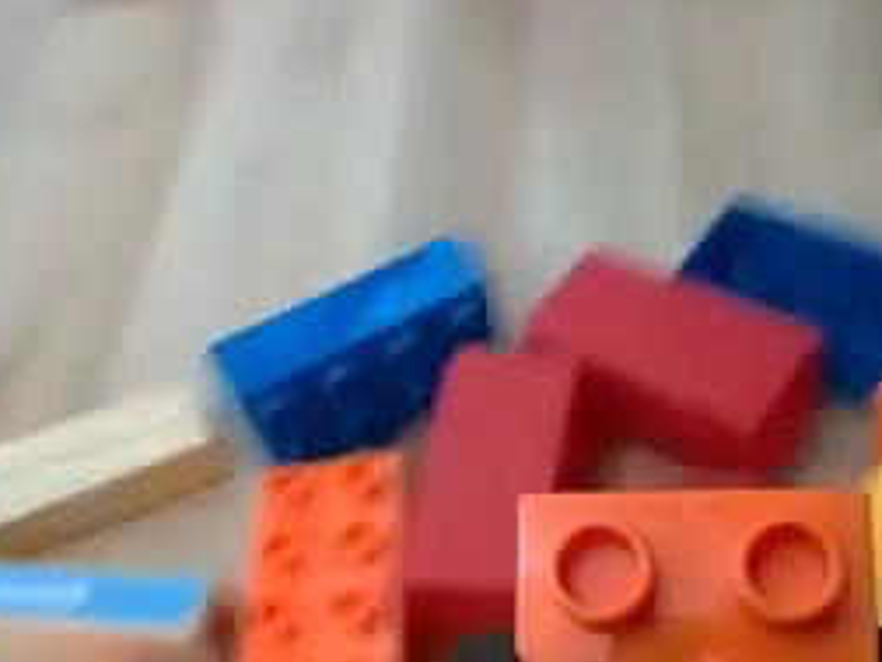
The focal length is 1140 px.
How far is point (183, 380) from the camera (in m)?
0.296
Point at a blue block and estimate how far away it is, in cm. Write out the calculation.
Location: (334, 369)
Endpoints: (251, 416), (483, 309)
Apparent size = sqrt((483 - 251)^2 + (416 - 309)^2) = 255 px
Actual size ≈ 5.7 cm
Distance from the camera = focal length * actual size / apparent size = 1140 * 5.7 / 255 = 25.5 cm
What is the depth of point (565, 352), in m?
0.250
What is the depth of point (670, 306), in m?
0.253
